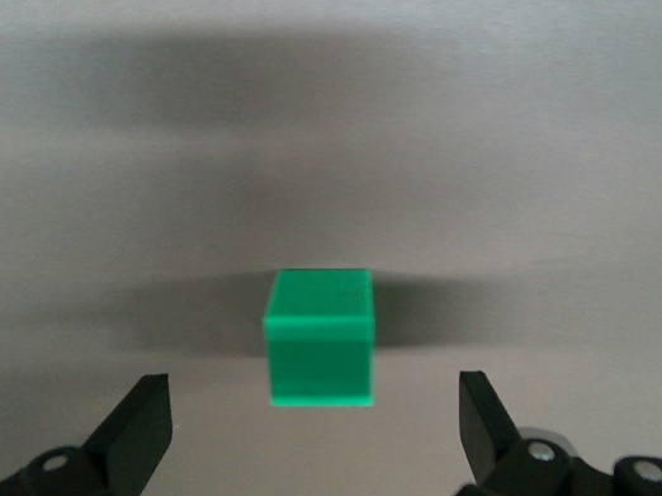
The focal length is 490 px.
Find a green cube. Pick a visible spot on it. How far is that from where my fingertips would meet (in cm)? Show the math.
Where the fingertips would meet: pixel (315, 381), depth ≈ 16.4 cm
Green cube: pixel (317, 320), depth ≈ 15.5 cm
Forward = object depth − fingertip depth = 15.5 − 16.4 = -0.9 cm
Right of the fingertips ≈ 0.1 cm
Down from the fingertips ≈ -2.3 cm
Distance = √(forward² + right² + down²) = √((-0.9)² + 0.1² + (-2.3)²) = 2.5 cm
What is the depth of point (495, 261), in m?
0.183
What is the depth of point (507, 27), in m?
0.155
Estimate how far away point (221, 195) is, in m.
0.175
